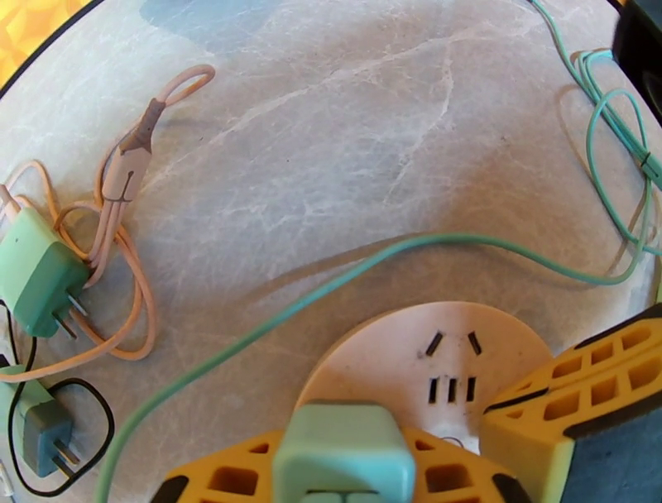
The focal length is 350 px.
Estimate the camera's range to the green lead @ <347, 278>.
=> 13.1 centimeters.
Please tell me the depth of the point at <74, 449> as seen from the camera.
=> 11.7 centimeters.
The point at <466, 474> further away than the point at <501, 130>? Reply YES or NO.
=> NO.
